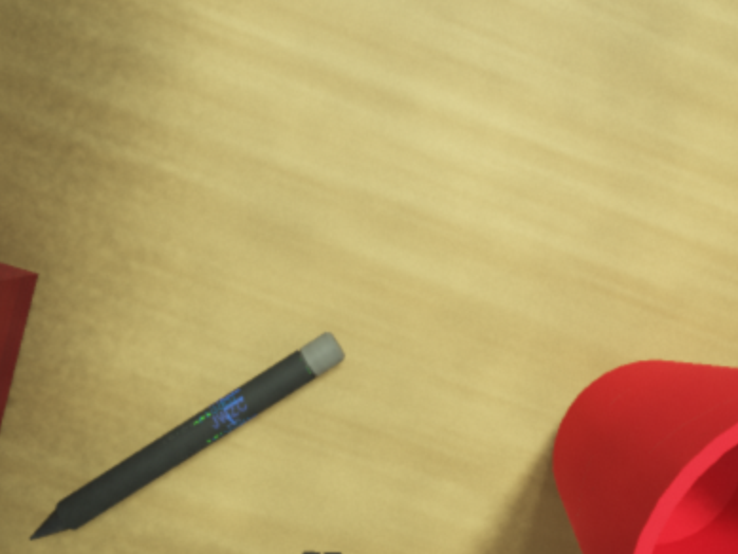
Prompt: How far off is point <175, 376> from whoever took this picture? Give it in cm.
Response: Depth: 21.1 cm.

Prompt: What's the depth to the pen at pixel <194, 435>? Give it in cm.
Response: I'd estimate 20.3 cm.

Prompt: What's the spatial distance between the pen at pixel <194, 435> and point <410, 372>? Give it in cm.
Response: Estimated: 6.1 cm.

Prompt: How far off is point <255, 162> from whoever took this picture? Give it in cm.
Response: The depth is 20.8 cm.

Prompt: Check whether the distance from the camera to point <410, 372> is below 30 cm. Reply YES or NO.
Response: YES

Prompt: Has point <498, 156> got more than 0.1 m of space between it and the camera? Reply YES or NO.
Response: YES

